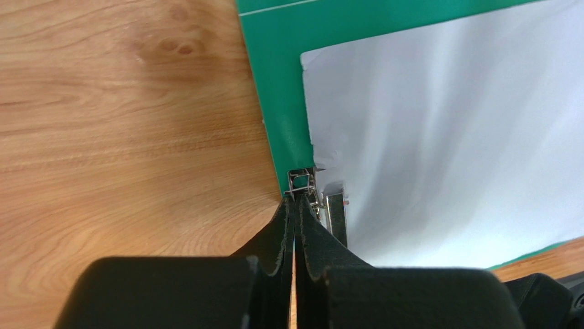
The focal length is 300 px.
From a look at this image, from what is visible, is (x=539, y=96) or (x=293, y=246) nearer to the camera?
(x=293, y=246)

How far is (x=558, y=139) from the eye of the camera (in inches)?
7.02

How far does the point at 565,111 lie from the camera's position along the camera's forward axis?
165 mm

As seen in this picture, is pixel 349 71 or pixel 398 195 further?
pixel 398 195

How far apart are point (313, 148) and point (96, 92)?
3.41 inches

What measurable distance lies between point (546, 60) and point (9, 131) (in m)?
0.226

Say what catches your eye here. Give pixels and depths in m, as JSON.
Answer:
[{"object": "metal clip", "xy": [301, 182], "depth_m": 0.146}, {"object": "folder", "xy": [274, 82], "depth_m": 0.115}]

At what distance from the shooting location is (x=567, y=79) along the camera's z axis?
0.152 m

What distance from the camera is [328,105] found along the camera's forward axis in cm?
12.6

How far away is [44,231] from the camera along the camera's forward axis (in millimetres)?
126

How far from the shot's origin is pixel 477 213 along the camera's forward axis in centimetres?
20.5

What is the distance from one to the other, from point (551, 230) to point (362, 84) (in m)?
0.249

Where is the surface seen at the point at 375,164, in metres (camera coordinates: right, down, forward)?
(0.041, -0.002, 0.152)

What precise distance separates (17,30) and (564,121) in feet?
0.828

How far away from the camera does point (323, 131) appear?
133 millimetres

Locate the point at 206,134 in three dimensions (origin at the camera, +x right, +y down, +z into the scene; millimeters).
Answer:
(-37, -14, 121)

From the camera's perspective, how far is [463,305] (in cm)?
3.0

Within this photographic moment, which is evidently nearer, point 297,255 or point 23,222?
point 297,255
